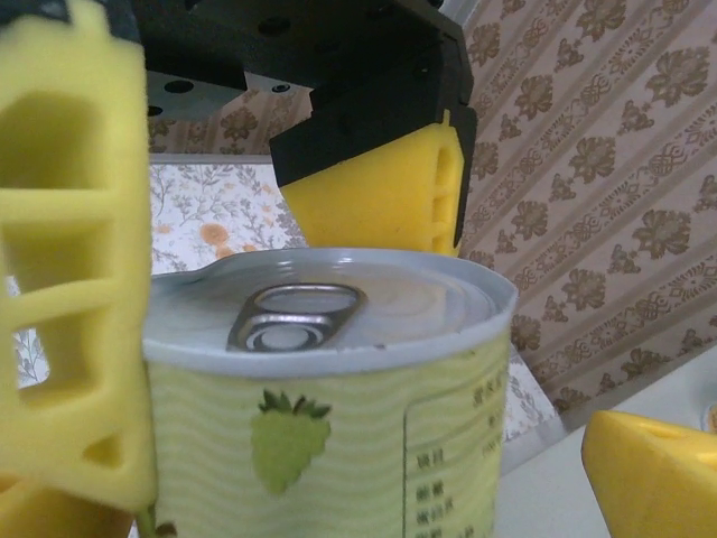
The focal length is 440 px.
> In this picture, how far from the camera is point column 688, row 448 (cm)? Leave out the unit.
7.2
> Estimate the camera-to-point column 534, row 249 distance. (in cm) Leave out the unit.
72.7
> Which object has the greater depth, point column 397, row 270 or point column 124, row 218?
point column 397, row 270
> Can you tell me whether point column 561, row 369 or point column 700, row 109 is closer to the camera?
point column 700, row 109
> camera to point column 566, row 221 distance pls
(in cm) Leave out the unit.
67.7
